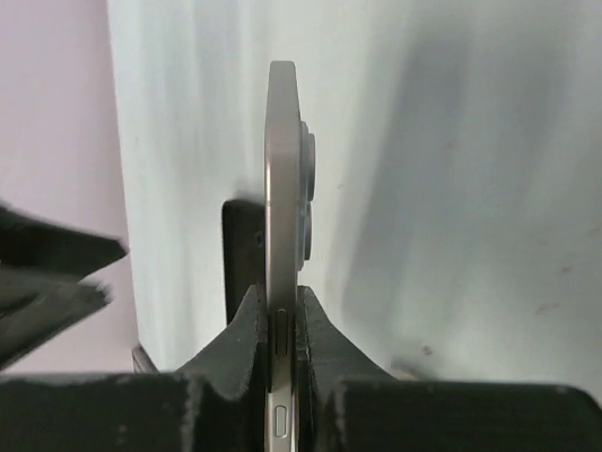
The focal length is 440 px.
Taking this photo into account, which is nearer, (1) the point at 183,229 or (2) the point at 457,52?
(2) the point at 457,52

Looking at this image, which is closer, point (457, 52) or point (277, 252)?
point (277, 252)

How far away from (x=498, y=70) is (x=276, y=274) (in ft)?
0.35

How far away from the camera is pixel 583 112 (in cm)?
13.0

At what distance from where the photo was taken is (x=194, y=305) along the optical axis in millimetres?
447

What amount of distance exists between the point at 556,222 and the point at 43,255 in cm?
29.4

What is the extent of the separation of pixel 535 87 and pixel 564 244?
5.0 centimetres

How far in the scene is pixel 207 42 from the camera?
34.2cm

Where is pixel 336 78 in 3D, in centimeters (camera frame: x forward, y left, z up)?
(22.1, -1.7, 7.3)

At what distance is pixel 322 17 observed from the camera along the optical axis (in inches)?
8.82

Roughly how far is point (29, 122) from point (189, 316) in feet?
1.27

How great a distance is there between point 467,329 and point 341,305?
0.08m

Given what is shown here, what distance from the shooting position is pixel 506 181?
15.2 centimetres

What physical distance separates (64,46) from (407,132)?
0.61 m

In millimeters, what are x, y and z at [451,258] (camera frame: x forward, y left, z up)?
(175, -59, -13)

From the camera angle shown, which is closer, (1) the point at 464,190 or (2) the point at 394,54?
(1) the point at 464,190

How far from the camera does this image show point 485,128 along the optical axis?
0.514 ft

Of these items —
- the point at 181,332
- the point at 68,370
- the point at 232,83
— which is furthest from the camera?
the point at 68,370

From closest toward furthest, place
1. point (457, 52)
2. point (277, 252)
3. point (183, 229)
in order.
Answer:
point (277, 252)
point (457, 52)
point (183, 229)

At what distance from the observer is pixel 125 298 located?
0.74 metres

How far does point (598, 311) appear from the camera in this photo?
132 millimetres

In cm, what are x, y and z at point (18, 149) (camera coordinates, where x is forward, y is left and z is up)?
(61.1, 40.0, 10.8)

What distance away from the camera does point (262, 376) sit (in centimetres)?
7.5
